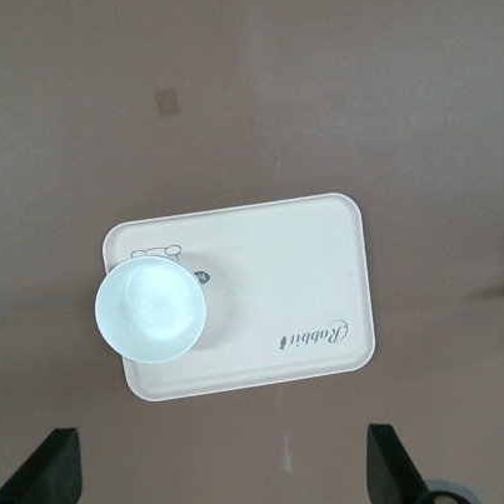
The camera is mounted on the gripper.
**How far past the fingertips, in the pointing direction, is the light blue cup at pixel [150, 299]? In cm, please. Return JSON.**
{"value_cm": 40.1}

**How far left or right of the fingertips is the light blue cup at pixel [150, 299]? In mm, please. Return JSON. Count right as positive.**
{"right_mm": -114}

